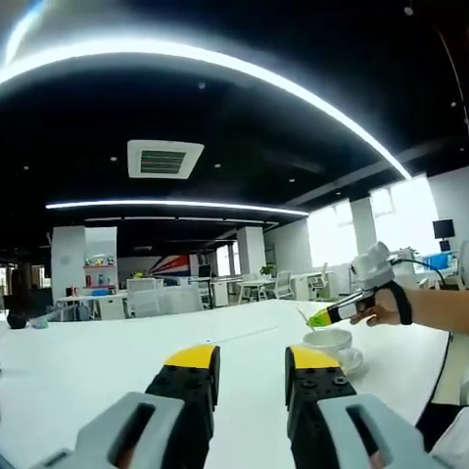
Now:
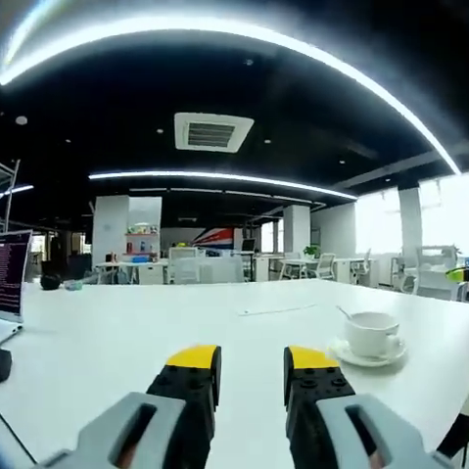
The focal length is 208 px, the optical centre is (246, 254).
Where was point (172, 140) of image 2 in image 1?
[126, 168]
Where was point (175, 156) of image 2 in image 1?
[129, 184]
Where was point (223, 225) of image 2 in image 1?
[178, 252]
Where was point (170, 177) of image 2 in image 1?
[124, 206]
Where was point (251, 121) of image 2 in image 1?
[201, 147]
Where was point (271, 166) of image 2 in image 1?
[222, 190]
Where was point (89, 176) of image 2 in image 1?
[46, 206]
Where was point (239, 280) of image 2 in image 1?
[198, 307]
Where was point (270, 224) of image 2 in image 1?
[225, 248]
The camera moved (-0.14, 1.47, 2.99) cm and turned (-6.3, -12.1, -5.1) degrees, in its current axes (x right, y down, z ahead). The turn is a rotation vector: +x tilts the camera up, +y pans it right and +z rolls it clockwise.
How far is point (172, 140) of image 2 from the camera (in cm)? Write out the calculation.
Same point in image 1: (126, 168)
Lens distortion: too large to triangulate
Estimated depth ≈ 269.7 cm
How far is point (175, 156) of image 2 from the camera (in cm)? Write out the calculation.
Same point in image 1: (129, 184)
Lens distortion: too large to triangulate
Estimated depth ≈ 321.4 cm
